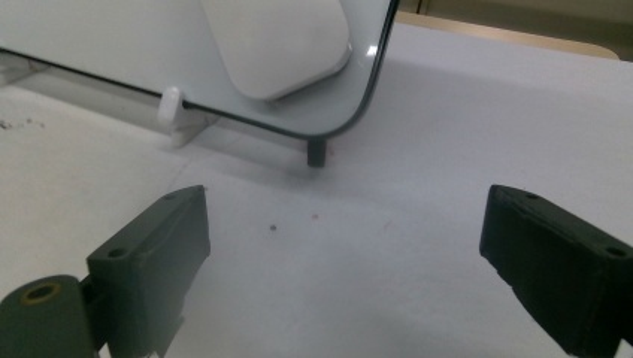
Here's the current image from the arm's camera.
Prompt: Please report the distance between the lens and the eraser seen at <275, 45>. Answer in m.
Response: 0.160 m

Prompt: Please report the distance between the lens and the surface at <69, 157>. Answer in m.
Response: 0.194 m

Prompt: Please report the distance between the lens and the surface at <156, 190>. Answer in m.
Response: 0.177 m

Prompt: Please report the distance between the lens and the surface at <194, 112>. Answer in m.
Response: 0.196 m

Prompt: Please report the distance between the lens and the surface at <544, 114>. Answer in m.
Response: 0.236 m

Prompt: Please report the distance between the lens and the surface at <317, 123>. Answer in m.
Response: 0.170 m

